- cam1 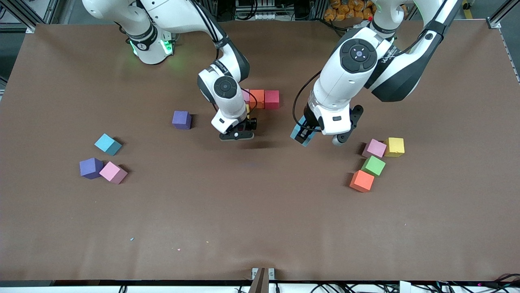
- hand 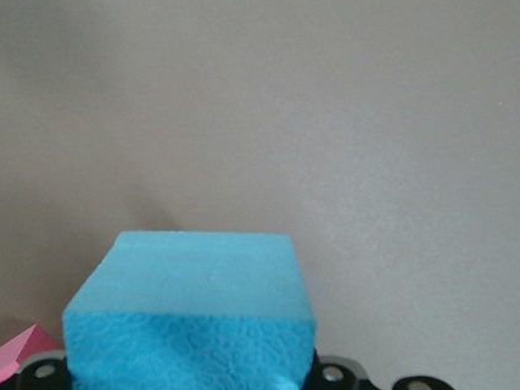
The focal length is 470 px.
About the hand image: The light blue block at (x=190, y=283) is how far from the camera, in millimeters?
121 mm.

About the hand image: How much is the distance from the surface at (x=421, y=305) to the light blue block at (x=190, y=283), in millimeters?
459 mm.

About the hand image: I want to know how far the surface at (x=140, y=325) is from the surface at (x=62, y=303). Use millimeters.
409 mm.

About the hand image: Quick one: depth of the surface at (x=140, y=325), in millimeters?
105 mm.

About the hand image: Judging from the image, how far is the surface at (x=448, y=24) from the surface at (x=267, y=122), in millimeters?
189 mm.

